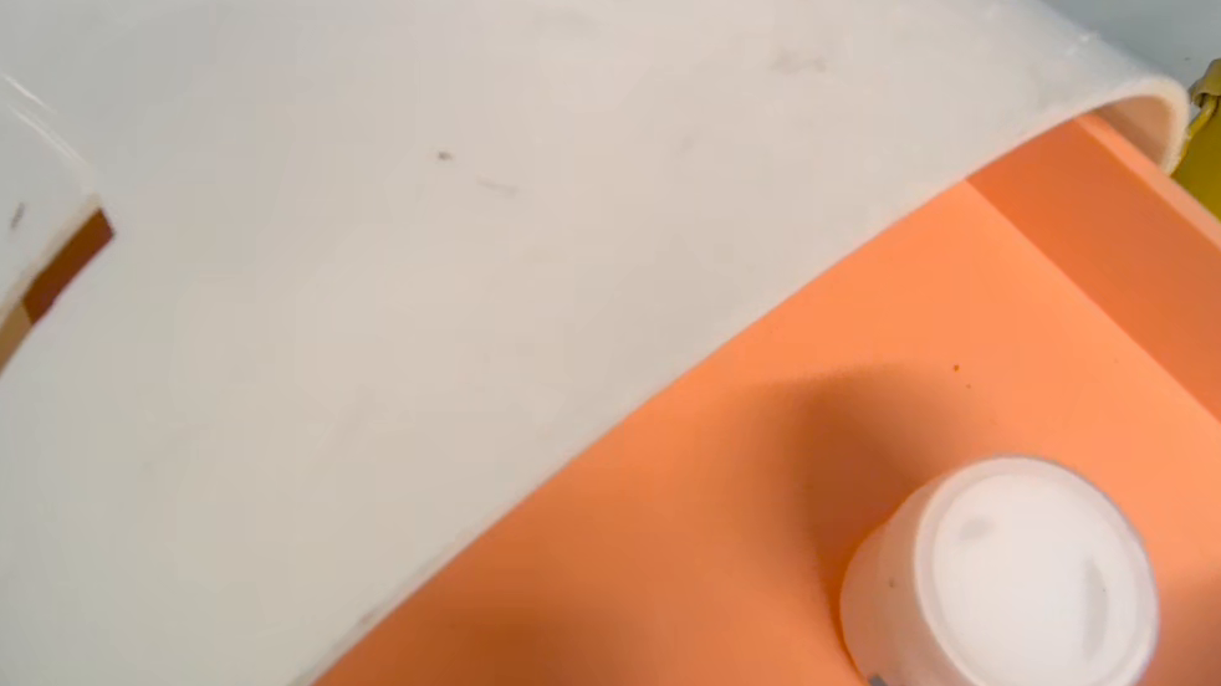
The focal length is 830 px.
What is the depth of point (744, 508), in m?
0.143
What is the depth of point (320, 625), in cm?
7.3
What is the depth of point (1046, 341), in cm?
15.8
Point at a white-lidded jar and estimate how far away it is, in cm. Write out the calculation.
Location: (997, 609)
Edges: (841, 619), (1150, 569)
Size in pixels = √((1150 - 841)² + (619 - 569)²) = 313 px
Physical size ≈ 4.2 cm
Distance from the camera = focal length · physical size / size in pixels = 830 · 4.2 / 313 = 11.1 cm
